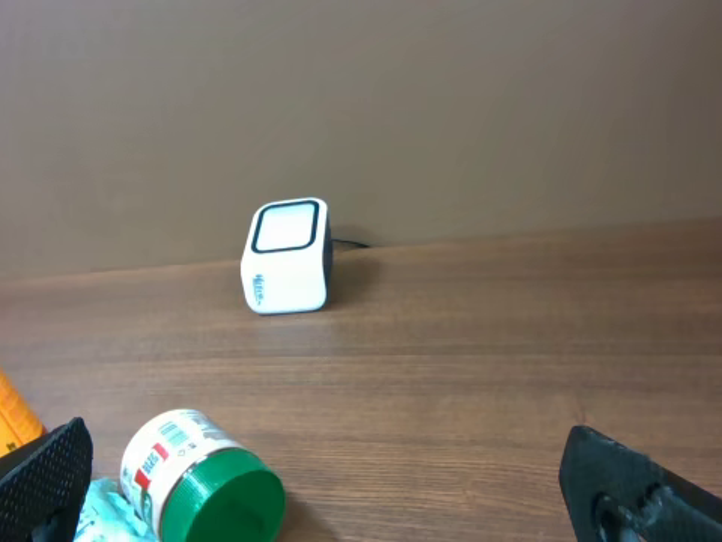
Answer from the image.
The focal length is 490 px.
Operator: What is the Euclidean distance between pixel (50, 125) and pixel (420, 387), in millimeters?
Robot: about 586mm
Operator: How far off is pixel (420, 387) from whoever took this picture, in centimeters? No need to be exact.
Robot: about 38cm
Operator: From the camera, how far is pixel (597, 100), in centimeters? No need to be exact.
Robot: about 53cm
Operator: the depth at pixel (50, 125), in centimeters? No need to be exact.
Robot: about 62cm
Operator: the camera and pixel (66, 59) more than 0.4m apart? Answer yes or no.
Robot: yes
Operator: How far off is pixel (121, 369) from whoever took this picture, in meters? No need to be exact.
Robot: about 0.47m
